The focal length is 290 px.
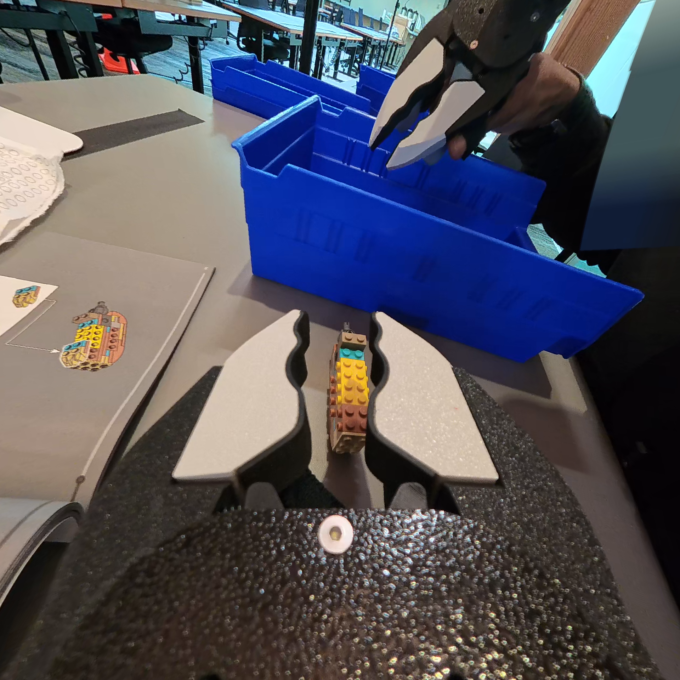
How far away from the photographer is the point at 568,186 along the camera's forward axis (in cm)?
34.2

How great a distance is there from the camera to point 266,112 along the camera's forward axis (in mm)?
536

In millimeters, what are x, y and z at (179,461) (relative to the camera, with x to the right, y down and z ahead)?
(-36, 27, 64)

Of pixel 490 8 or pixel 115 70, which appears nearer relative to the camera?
pixel 490 8

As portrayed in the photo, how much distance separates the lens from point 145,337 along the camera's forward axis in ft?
0.608

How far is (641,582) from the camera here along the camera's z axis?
169 millimetres

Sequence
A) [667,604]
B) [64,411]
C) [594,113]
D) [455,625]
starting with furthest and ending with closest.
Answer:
[594,113], [667,604], [64,411], [455,625]

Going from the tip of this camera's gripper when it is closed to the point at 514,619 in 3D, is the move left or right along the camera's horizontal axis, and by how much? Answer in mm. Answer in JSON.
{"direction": "right", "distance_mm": 25}

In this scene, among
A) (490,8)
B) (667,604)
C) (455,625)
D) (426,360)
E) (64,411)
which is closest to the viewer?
(455,625)

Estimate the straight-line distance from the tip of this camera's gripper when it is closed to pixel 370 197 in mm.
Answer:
87

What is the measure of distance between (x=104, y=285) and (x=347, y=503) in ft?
0.726

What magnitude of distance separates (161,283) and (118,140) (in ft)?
0.884

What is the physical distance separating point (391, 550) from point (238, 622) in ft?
0.079

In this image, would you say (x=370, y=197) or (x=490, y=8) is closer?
(x=370, y=197)

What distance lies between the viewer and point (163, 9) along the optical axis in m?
1.648

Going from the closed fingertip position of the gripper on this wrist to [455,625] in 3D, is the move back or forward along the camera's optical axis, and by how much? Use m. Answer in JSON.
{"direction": "back", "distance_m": 0.103}

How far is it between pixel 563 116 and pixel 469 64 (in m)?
0.123

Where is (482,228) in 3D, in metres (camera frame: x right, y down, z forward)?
(0.186, -0.144, 0.371)

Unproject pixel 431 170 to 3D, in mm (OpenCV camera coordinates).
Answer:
(108, -200, 337)

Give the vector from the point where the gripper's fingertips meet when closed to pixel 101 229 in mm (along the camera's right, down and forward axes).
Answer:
(-202, -82, 99)

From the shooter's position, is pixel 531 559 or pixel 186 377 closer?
pixel 531 559

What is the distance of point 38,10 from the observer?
1.212 m

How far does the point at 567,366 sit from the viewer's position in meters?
0.287

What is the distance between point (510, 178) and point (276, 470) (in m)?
0.405

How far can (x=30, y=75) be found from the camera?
2270mm

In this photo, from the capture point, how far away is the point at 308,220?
0.199 metres

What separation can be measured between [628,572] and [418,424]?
216mm
